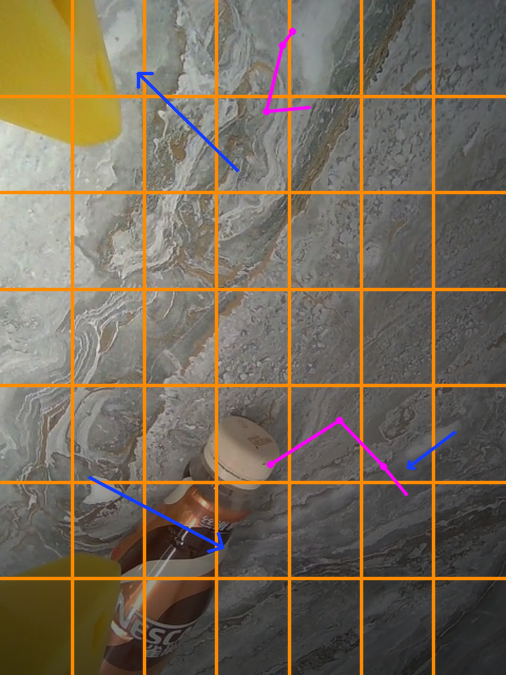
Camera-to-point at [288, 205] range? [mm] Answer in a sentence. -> From the lens, the point at [288, 205] is about 157 millimeters away.
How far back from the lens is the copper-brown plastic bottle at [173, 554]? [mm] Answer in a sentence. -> From where the picture was taken, the copper-brown plastic bottle at [173, 554] is about 182 millimeters away.
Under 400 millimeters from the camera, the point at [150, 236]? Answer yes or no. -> yes
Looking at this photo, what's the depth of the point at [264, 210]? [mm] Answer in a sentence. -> By my estimate, the point at [264, 210] is 157 millimeters from the camera.
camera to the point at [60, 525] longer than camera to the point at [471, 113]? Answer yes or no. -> yes
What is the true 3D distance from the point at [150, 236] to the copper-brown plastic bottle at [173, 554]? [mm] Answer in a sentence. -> Measured point to point, the point at [150, 236] and the copper-brown plastic bottle at [173, 554] are 136 millimeters apart.
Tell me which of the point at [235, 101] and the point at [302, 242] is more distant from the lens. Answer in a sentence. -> Of the pair the point at [235, 101] and the point at [302, 242], the one farther out is the point at [302, 242].
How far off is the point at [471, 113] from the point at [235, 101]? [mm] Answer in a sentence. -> The segment joining the point at [235, 101] and the point at [471, 113] has a length of 85 millimeters.
